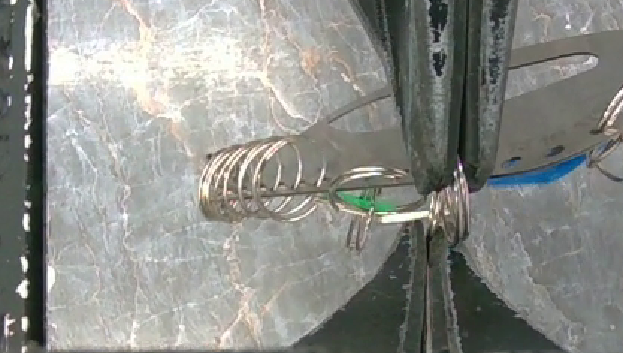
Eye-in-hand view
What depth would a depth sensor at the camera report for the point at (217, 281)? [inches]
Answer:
approximately 13.9 inches
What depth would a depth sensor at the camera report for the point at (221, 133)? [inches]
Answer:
approximately 14.2 inches
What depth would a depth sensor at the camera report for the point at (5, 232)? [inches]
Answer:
approximately 14.1 inches
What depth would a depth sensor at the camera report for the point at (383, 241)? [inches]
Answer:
approximately 13.9 inches
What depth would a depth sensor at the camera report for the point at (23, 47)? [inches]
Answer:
approximately 14.4 inches
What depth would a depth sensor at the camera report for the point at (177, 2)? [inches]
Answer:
approximately 14.4 inches
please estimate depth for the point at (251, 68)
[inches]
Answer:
approximately 14.2 inches
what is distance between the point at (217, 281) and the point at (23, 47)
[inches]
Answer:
approximately 6.2 inches
